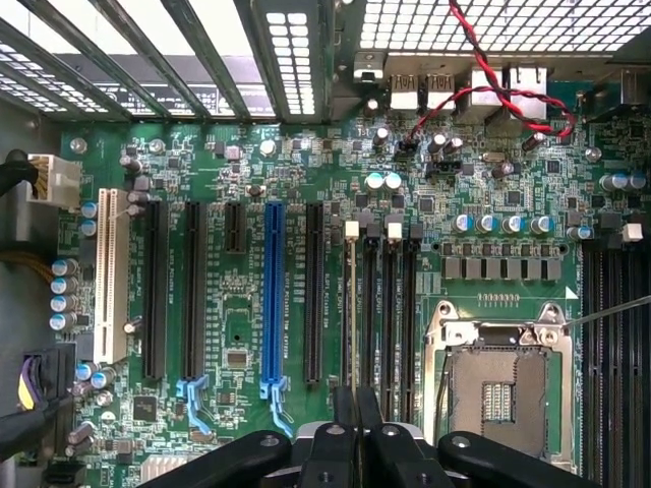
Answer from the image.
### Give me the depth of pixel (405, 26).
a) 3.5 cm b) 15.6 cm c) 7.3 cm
b

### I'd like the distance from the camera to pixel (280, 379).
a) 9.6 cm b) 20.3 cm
b

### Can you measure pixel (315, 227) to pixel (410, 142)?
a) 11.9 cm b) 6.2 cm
b

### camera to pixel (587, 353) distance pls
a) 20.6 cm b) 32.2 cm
a

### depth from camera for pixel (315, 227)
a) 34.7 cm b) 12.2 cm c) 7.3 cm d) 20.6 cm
d

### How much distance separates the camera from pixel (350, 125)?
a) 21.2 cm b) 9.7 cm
a

